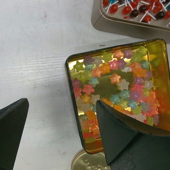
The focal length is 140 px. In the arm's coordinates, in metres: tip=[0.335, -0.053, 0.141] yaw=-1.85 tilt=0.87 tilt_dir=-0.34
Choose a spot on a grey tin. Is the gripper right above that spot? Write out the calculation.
Grey tin: at (120, 28)
Where the gripper would land: (59, 93)
Gap right in the picture ≈ 0.106 m
Gap up in the picture ≈ 0.120 m
Picture right, in the arm's axes = (cos(yaw), sin(yaw)) = (cos(-1.85), sin(-1.85)) = (-0.276, -0.961)
Picture up, in the arm's axes = (-sin(yaw), cos(yaw)) = (0.961, -0.276)
Move = gap right × picture right + gap up × picture up = 0.106 × (-0.276, -0.961) + 0.120 × (0.961, -0.276) = (0.086, -0.135) m
Target = tip + move = (0.335, -0.053) + (0.086, -0.135) = (0.421, -0.188) m
Length of the move = √(0.086² + (-0.135)²) = 0.160 m
Lined up (within 0.02 m)? 0.160 ≥ 0.02, so no
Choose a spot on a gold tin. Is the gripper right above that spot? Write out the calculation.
Gold tin: at (165, 78)
Where the gripper would land: (59, 93)
Gap right in the picture ≈ 0.185 m
Gap up in the picture ≈ 0.030 m
Picture right, in the arm's axes = (cos(yaw), sin(yaw)) = (cos(-1.85), sin(-1.85)) = (-0.276, -0.961)
Picture up, in the arm's axes = (-sin(yaw), cos(yaw)) = (0.961, -0.276)
Move = gap right × picture right + gap up × picture up = 0.185 × (-0.276, -0.961) + 0.030 × (0.961, -0.276) = (-0.022, -0.186) m
Target = tip + move = (0.335, -0.053) + (-0.022, -0.186) = (0.313, -0.239) m
Length of the move = √((-0.022)² + (-0.186)²) = 0.187 m
Lined up (within 0.02 m)? 0.187 ≥ 0.02, so no
